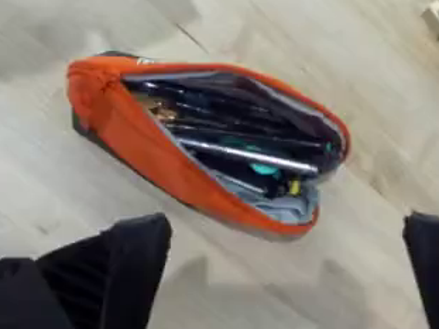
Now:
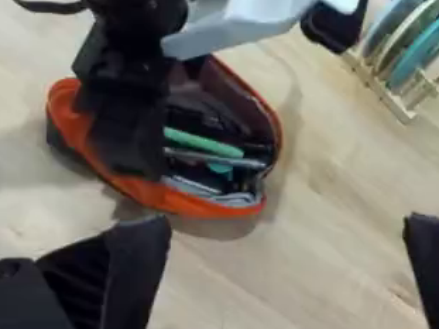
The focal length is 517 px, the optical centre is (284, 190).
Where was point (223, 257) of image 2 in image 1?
[263, 265]
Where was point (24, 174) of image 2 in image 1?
[48, 161]
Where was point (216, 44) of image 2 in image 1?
moved
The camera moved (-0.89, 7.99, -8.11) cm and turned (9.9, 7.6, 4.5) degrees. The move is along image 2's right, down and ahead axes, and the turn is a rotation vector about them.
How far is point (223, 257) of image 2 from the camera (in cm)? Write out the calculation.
Same point in image 1: (263, 265)
Lens distortion: small
Without the rotation = (263, 265) rotated by (-9.9, -7.6, -4.5) degrees = (201, 366)
Parallax in y = 366 - 257 = 109 px
Pixels from centre = 366 - 190 = 176 px
Depth = (focal length × move down - pixels from centre × move ahead) / parallax = (517 × 7.99 - 176 × (-8.11)) / 109 = (4130.83 - (-1427.36)) / 109 = 5558.19 / 109 = 51.0 cm
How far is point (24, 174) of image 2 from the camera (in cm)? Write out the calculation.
Same point in image 1: (48, 161)
Lens distortion: small
Without the rotation = (48, 161) rotated by (-9.9, -7.6, -4.5) degrees = (-41, 275)
Parallax in y = 275 - 174 = 101 px
Pixels from centre = 275 - 190 = 85 px
Depth = (focal length × move down - pixels from centre × move ahead) / parallax = (517 × 7.99 - 85 × (-8.11)) / 101 = (4130.83 - (-689.35)) / 101 = 4820.18 / 101 = 47.7 cm
